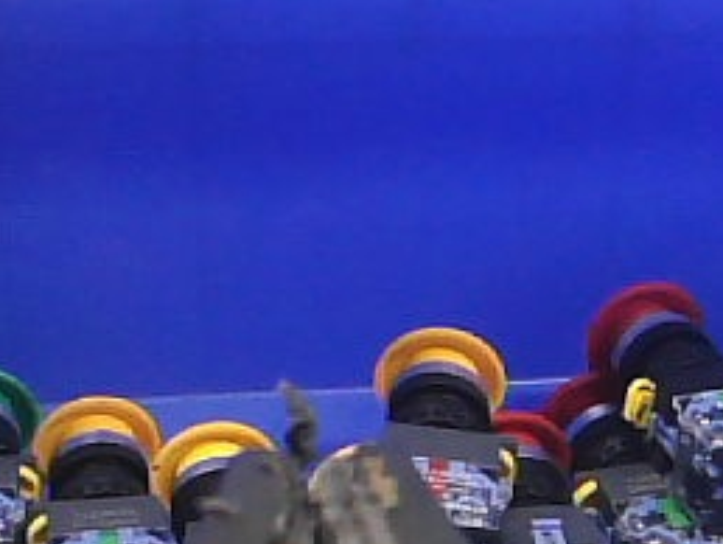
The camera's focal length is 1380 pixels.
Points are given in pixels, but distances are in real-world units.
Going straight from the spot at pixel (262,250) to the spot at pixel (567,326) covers 0.114 meters.
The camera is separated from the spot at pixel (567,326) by 0.491 meters.
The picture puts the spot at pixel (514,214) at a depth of 0.467 meters.
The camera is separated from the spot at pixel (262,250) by 0.458 meters.
